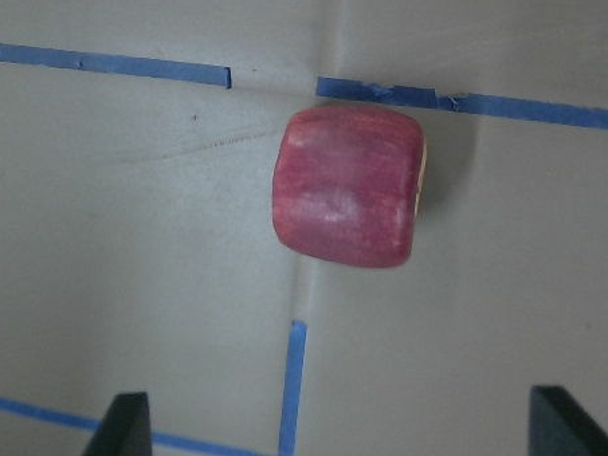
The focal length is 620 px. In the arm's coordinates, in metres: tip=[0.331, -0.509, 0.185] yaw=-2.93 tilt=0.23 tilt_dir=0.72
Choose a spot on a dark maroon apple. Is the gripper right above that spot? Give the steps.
Dark maroon apple: pixel (350, 161)
Going straight down, the gripper lands at: (370, 253)
Gap right in the picture ≈ -0.009 m
Gap up in the picture ≈ 0.040 m
Picture right, in the arm's axes = (cos(yaw), sin(yaw)) = (cos(-2.93), sin(-2.93)) = (-0.978, -0.210)
Picture up, in the arm's axes = (-sin(yaw), cos(yaw)) = (0.210, -0.978)
Move = gap right · picture right + gap up · picture up = -0.009 · (-0.978, -0.210) + 0.040 · (0.210, -0.978) = (0.017, -0.037) m
New position = tip + move = (0.331, -0.509) + (0.017, -0.037) = (0.348, -0.546) m
Distance to move = √(0.017² + (-0.037)²) = 0.041 m
Lined up (within 0.02 m)? 0.041 ≥ 0.02, so no
